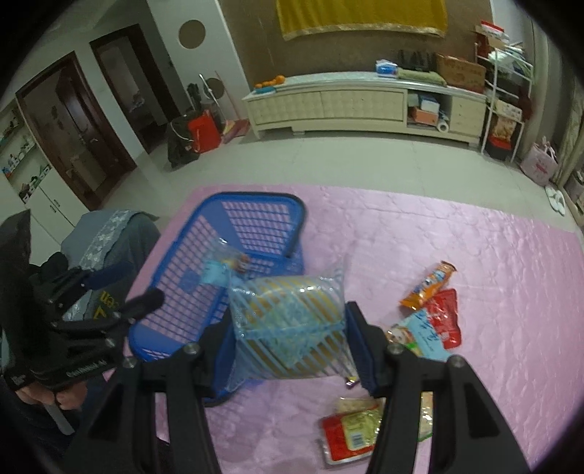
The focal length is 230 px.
From the lens, the surface at 458,133 is about 1.062 meters away.
The distance between the camera and the surface at 237,398 comes out to 0.262 meters.
Of the surface at 164,81 and the surface at 394,156, the shallower in depth is the surface at 394,156.
From where the picture was taken, the surface at 385,126 is about 1.244 meters away.
